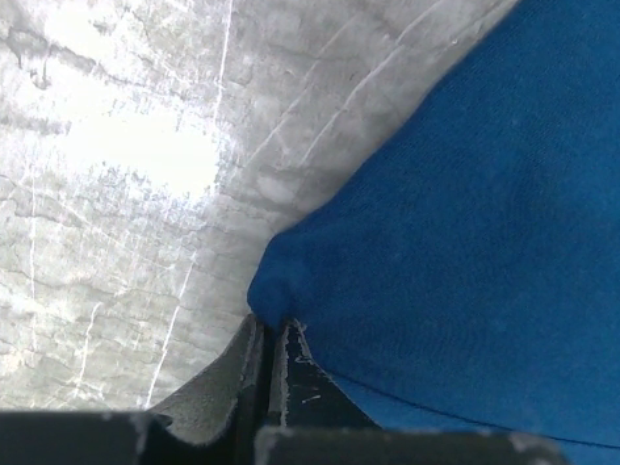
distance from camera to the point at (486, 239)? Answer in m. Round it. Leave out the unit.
0.14
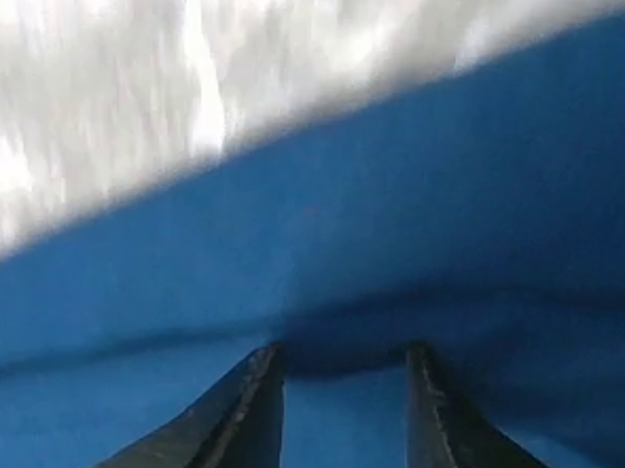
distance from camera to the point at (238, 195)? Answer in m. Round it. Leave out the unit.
0.15
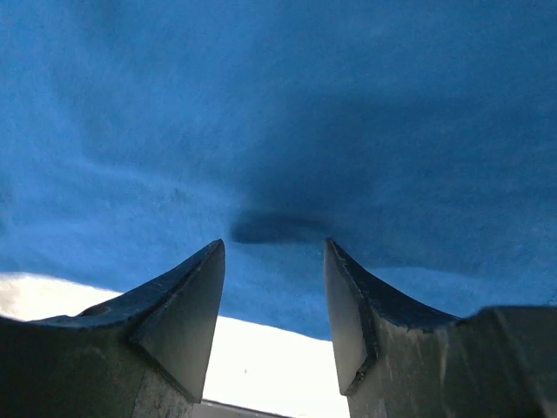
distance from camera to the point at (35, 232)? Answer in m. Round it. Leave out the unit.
0.19
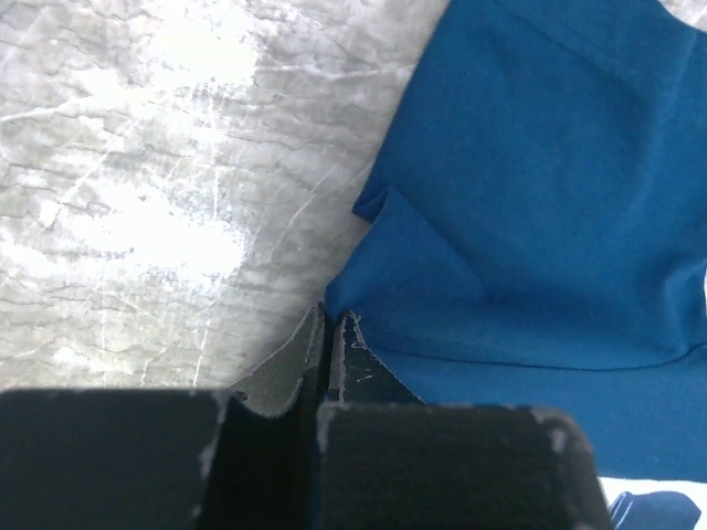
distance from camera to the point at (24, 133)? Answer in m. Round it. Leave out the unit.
0.15
